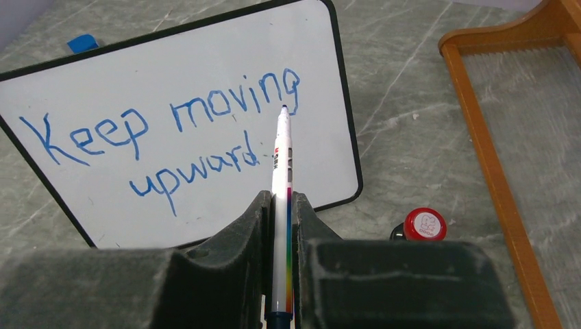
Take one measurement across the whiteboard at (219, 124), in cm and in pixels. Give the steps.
True size ≈ 29.6 cm
Endpoints: (36, 171), (347, 92)
Size in the image = sqrt((347 - 36)^2 + (171 - 92)^2) = 321 px
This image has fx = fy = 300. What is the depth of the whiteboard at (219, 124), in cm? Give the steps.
Depth = focal length * true size / size in the image = 300 * 29.6 / 321 = 27.7 cm
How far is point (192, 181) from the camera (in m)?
0.29
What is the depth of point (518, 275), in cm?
28.8
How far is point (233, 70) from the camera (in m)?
0.25
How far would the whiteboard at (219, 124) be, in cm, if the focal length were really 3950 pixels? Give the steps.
Depth = focal length * true size / size in the image = 3950 * 29.6 / 321 = 364.2 cm
